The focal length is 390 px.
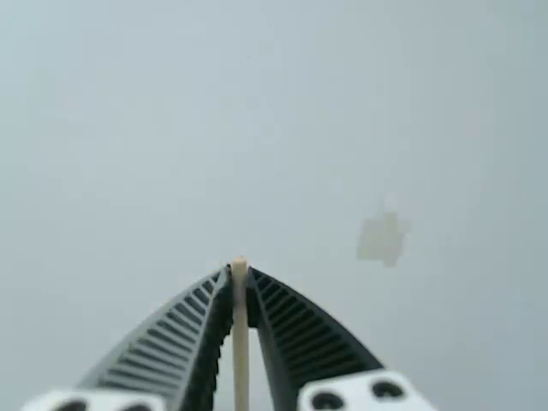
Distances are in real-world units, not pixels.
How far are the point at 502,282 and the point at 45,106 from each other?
53.7 cm

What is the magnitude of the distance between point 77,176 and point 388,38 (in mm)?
353

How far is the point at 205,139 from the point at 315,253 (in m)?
0.173

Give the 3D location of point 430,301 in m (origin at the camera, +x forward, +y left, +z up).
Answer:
(0.451, -0.183, -0.110)

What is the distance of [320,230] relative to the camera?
432mm

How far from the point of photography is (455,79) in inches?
15.96

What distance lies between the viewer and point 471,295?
452mm

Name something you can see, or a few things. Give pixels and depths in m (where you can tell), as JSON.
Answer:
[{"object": "held chopstick", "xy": [241, 343]}, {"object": "pale wall", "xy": [274, 103], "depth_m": 0.407}]

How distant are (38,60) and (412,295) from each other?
47.6cm

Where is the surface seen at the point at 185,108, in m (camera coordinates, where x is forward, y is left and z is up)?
(0.402, 0.091, 0.103)

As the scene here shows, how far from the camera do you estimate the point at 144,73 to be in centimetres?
39.7

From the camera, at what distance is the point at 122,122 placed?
15.95 inches

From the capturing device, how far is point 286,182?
1.387ft

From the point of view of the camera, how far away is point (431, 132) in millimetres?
414

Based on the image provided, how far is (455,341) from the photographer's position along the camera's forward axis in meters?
0.460
